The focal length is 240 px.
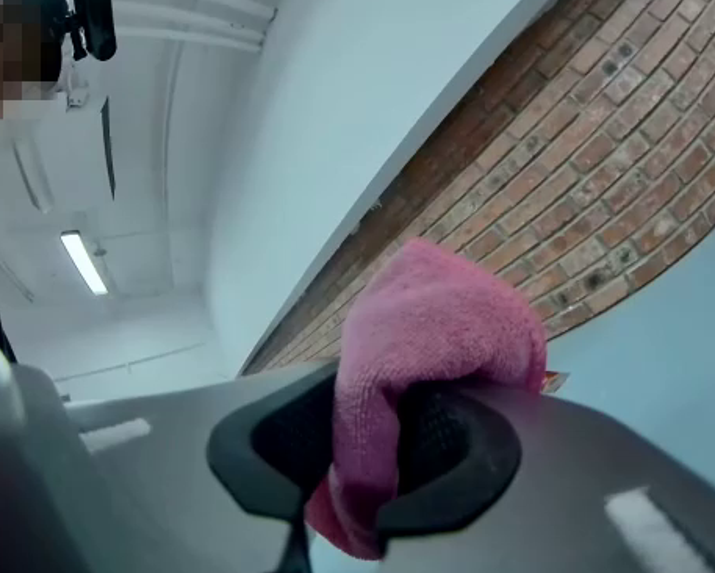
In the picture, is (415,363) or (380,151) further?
(380,151)

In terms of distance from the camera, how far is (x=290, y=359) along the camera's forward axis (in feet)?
5.922

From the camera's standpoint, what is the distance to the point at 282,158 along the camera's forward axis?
1.003 m

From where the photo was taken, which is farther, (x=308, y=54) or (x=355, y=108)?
(x=308, y=54)

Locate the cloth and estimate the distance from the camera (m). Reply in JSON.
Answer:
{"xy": [423, 348], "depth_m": 0.081}

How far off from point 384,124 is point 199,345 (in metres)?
4.154

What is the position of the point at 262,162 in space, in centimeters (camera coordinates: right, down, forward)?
(-55.4, -68.5, 116.5)

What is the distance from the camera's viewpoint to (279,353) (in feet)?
6.403

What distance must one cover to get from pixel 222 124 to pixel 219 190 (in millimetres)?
610

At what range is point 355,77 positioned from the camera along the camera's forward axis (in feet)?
1.918

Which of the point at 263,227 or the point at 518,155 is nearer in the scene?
the point at 518,155

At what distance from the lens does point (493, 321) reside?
80 mm

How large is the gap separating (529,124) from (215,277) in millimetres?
3159

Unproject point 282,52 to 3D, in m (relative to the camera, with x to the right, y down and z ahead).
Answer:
(-0.426, -1.206, 0.845)

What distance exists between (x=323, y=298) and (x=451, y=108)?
1015mm

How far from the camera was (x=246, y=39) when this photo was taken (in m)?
0.908

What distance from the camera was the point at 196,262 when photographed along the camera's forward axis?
3.309 meters

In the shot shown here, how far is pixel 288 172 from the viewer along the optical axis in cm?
98.4
